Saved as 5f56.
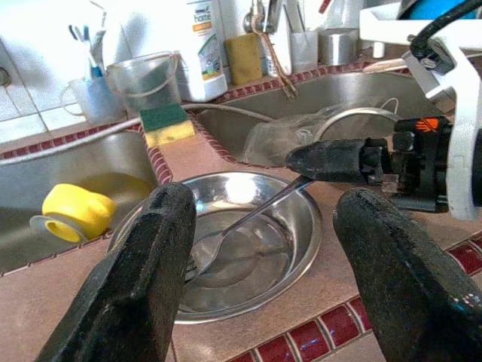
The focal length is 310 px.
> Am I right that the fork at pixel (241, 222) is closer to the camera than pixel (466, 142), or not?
no
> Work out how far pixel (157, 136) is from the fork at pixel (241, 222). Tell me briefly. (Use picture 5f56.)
My estimate is 9.3 inches.
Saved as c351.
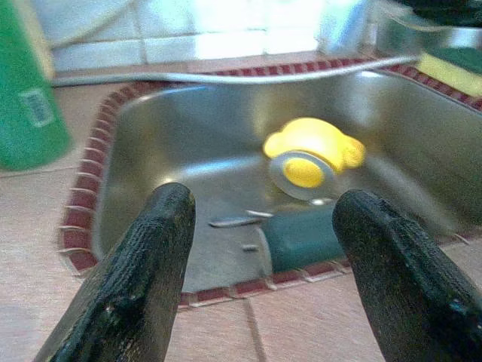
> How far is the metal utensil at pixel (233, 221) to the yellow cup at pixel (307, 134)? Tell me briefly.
6.0 inches or so.
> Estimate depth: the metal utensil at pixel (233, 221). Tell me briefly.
The metal utensil at pixel (233, 221) sits about 16.2 inches away.
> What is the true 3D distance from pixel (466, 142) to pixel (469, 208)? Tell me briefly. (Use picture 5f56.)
About 1.4 inches, straight-line.
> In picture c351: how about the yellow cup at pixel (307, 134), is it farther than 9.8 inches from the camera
yes
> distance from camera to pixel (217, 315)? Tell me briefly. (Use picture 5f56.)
About 6.4 inches.
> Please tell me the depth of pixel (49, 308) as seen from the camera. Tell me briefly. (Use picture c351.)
Around 5.7 inches.
